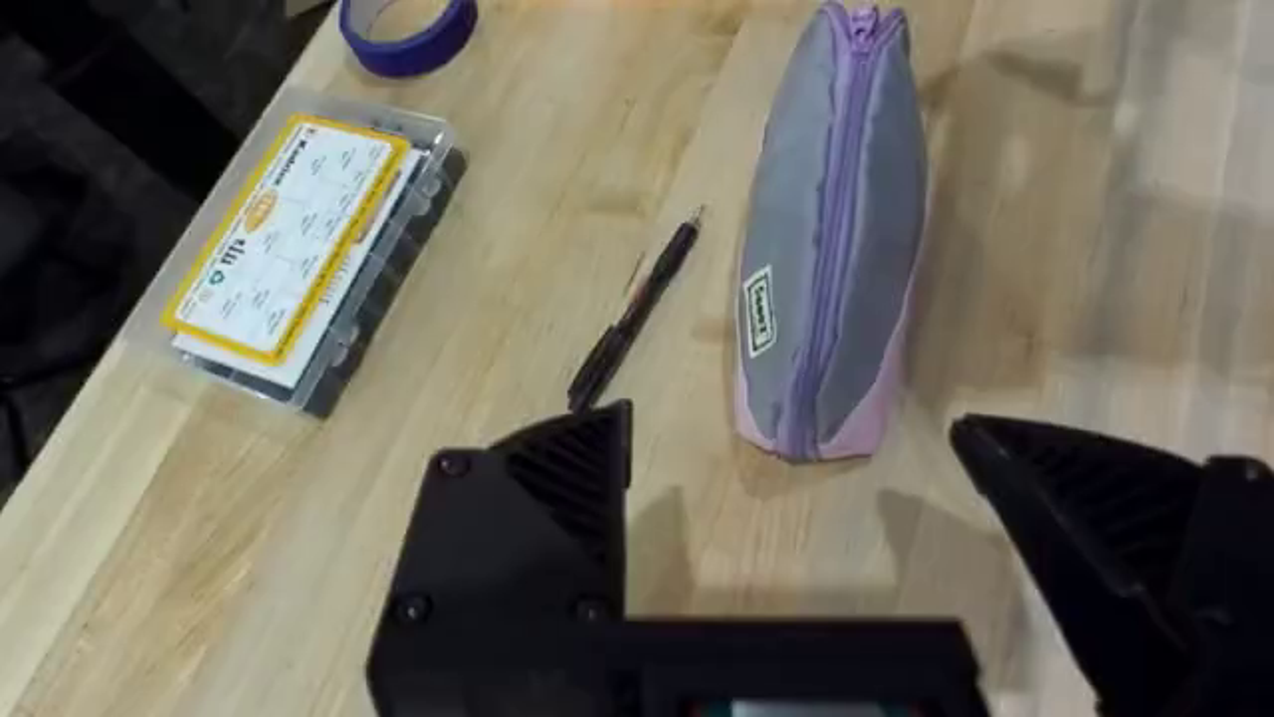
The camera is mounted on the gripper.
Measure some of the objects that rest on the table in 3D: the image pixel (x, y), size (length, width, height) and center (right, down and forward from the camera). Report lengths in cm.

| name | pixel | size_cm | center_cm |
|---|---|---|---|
| clear plastic organizer box | [335, 337] | [19.3, 15.1, 3.6] | [-20.8, -7.2, 45.0] |

